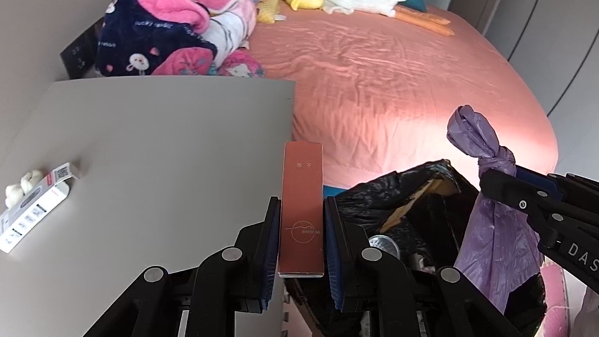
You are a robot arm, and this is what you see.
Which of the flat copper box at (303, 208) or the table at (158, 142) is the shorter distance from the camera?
the flat copper box
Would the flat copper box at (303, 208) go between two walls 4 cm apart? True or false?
true
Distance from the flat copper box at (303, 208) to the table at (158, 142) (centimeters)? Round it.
22 cm
